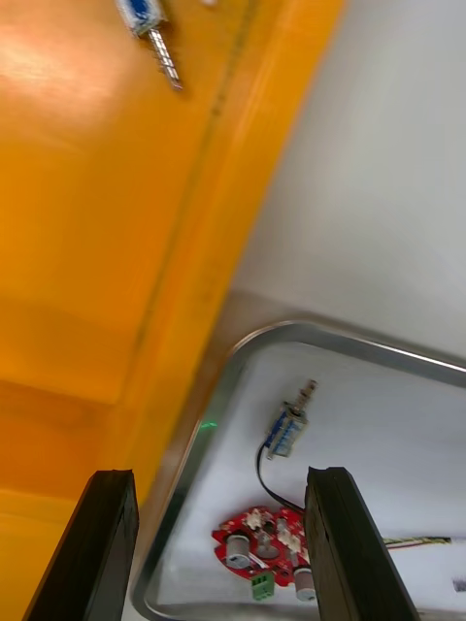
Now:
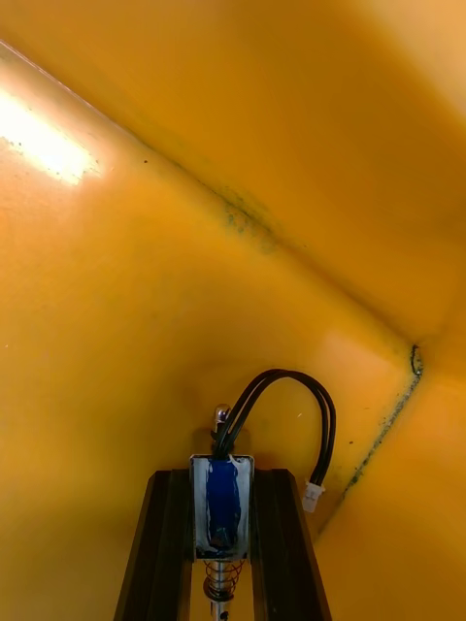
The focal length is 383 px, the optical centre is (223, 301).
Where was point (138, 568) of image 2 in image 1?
on the gripper
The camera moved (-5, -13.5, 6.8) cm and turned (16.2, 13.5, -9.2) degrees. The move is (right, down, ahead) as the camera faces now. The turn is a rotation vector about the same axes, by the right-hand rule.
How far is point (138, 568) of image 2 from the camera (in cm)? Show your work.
Match in image 1: it moves with the camera, so can't triangulate
Depth by eye ≈ 7.1 cm
